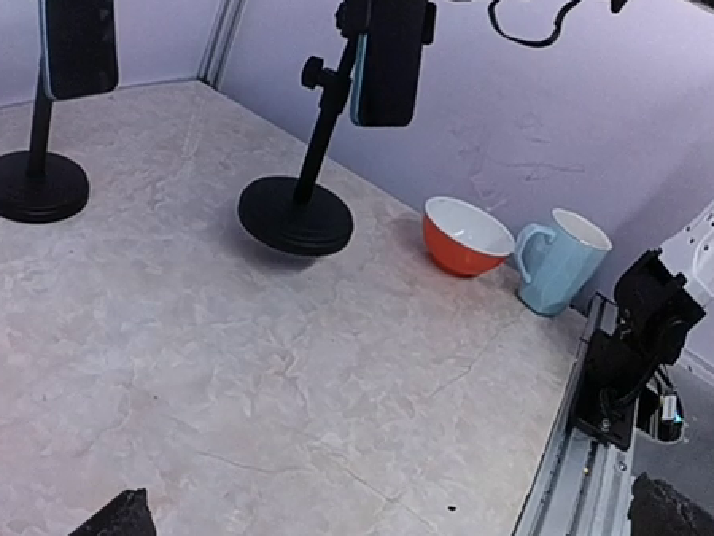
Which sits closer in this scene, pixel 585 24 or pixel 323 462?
pixel 323 462

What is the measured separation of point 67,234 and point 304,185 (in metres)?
0.22

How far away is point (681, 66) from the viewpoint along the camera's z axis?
0.60 metres

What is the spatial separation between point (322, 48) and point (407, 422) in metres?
0.62

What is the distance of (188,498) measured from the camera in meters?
0.31

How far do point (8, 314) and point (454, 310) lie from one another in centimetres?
42.4

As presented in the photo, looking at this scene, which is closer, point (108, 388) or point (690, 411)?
point (108, 388)

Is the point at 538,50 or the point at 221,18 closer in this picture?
the point at 538,50

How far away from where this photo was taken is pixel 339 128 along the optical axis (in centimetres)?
86.2

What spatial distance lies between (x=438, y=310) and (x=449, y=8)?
1.415 ft

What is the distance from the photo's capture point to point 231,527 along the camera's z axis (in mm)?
305

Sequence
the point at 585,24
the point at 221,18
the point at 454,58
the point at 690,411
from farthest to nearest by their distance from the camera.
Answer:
the point at 221,18 > the point at 454,58 > the point at 585,24 > the point at 690,411

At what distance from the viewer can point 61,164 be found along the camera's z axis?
0.51 m

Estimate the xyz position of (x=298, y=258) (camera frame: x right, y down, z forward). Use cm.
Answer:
(-5.9, -0.9, 56.0)

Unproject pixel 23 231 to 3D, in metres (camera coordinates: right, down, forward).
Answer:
(-0.294, -0.029, 0.435)

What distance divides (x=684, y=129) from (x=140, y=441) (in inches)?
27.24

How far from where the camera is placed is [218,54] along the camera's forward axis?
2.989 ft

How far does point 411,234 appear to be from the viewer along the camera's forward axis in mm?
692

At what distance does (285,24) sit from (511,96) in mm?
387

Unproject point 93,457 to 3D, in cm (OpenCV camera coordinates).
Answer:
(-16.1, 11.6, 30.5)

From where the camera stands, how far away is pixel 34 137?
44.9cm

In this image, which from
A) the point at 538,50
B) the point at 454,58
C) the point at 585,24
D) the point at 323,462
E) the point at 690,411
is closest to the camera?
the point at 323,462

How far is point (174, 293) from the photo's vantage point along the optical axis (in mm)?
453
